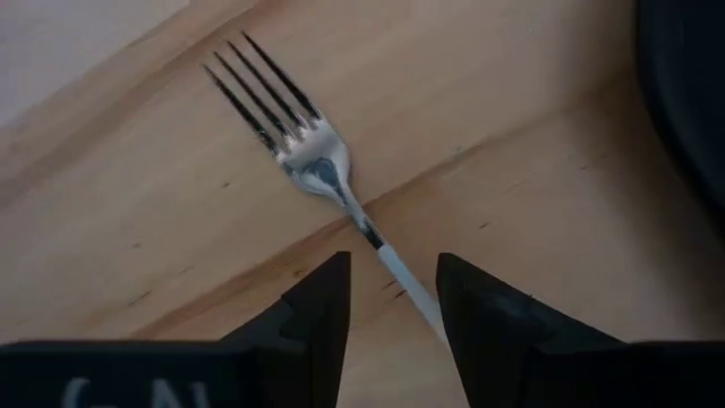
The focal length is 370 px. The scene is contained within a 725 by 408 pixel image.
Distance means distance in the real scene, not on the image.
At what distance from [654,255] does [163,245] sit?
6.45 inches

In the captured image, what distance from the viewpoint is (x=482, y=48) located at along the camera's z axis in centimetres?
11.8

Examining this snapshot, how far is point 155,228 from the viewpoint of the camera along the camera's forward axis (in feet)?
0.43

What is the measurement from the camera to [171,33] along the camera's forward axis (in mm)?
129

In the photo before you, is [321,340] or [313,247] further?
[313,247]

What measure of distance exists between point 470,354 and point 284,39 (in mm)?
112

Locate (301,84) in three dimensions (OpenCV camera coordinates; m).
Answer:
(-0.022, -0.042, 0.124)

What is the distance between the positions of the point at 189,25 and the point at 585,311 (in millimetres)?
164

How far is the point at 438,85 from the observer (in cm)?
12.0

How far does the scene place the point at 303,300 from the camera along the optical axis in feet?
0.24

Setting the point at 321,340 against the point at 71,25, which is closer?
the point at 321,340

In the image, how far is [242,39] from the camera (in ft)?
0.41

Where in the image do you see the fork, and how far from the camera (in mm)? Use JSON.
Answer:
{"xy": [306, 159], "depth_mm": 124}

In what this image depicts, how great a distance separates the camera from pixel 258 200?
0.13 m

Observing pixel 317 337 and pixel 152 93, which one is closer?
pixel 317 337

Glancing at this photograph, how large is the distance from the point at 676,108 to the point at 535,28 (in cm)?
4.7

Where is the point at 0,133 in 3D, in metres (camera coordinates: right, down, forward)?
(-0.137, -0.028, 0.136)

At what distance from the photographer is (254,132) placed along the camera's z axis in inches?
4.97
